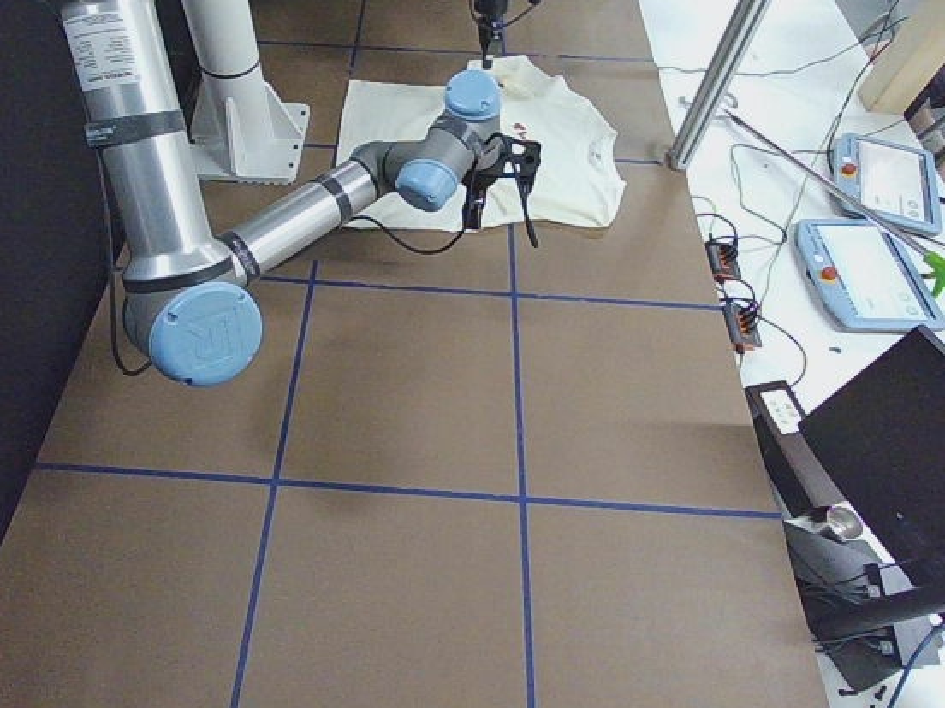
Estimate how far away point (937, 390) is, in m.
0.775
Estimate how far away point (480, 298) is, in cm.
123.2
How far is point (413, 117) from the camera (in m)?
1.539
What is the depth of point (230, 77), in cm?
127.3
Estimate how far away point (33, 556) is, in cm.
95.5
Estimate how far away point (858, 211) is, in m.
1.456
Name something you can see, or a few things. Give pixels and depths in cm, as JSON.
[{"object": "small black electronics box", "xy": [721, 255], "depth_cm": 138.0}, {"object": "black device with steel cup", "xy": [853, 595], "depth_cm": 97.9}, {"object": "metal reacher grabber stick", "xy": [921, 235], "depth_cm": 144.7}, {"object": "aluminium frame post", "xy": [736, 45], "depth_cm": 117.4}, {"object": "black monitor", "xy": [879, 440], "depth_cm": 87.4}]
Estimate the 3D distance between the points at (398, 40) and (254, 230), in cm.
110.1
